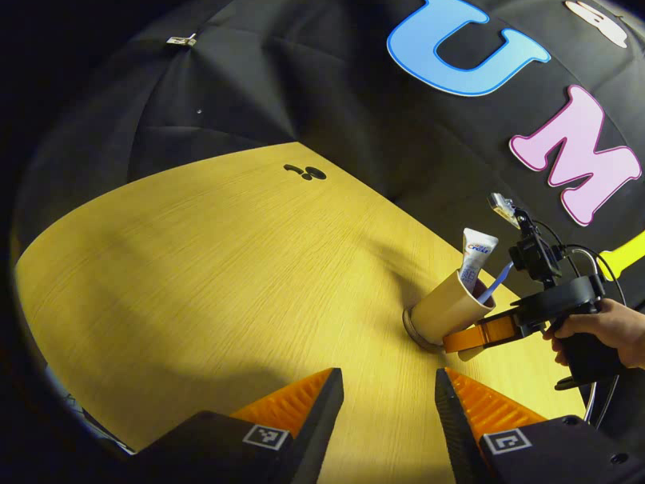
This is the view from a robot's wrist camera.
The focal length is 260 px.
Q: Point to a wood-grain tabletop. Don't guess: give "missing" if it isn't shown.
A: [204, 286]
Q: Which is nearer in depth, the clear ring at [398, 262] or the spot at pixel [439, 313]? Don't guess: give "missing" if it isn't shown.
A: missing
